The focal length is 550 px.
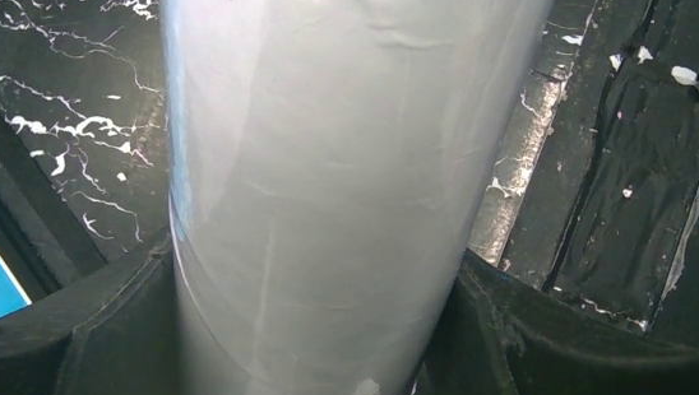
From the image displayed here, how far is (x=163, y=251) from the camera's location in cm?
11.3

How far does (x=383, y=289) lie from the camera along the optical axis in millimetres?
89

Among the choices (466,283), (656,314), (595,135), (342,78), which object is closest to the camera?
(342,78)

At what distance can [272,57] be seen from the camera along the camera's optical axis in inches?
2.65

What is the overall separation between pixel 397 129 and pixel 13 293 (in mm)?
372

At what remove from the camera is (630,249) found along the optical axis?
368 mm

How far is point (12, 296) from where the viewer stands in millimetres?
355

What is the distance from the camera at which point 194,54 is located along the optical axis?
0.239 feet

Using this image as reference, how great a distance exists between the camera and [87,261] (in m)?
0.371

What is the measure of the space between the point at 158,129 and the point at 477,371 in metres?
0.343

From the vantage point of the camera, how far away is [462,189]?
84 millimetres

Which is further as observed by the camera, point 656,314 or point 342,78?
point 656,314

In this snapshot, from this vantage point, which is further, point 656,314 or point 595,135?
point 595,135

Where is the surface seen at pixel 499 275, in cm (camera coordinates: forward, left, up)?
(10.6, -2.8, -1.4)

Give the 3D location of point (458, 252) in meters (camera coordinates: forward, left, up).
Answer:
(0.095, -0.018, -0.009)

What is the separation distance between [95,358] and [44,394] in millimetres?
14

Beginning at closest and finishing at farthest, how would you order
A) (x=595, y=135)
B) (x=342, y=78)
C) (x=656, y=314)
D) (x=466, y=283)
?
(x=342, y=78) < (x=466, y=283) < (x=656, y=314) < (x=595, y=135)

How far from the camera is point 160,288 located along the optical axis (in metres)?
0.102

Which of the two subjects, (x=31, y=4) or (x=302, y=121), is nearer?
(x=302, y=121)

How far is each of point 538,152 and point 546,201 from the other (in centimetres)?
3.3

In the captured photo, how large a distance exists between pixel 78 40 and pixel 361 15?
399mm

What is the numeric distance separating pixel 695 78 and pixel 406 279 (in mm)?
378

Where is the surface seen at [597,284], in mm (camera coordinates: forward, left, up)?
(366, -157, -55)
